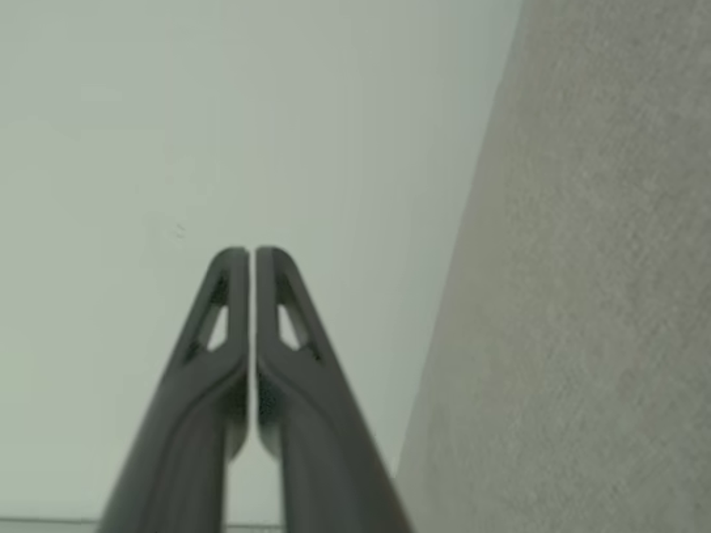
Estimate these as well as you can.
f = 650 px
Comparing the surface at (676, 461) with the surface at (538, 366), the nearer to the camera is the surface at (676, 461).
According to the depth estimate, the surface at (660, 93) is 24 cm from the camera.
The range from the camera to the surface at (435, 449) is 51 cm.
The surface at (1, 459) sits 81 cm from the camera.
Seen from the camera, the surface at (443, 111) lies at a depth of 66 cm.
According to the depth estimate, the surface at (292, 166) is 68 cm from the camera.
